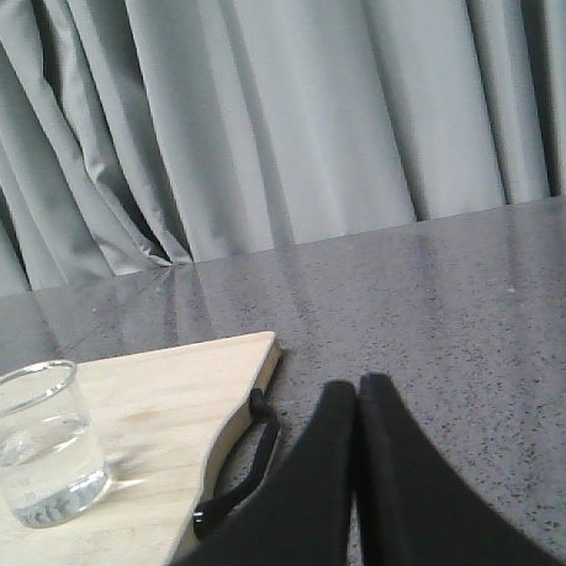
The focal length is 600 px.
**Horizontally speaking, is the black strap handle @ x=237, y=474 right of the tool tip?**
no

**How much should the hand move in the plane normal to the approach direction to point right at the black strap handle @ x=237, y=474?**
left by 6 centimeters; down by 14 centimeters

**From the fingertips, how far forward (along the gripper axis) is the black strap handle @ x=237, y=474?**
16 centimeters

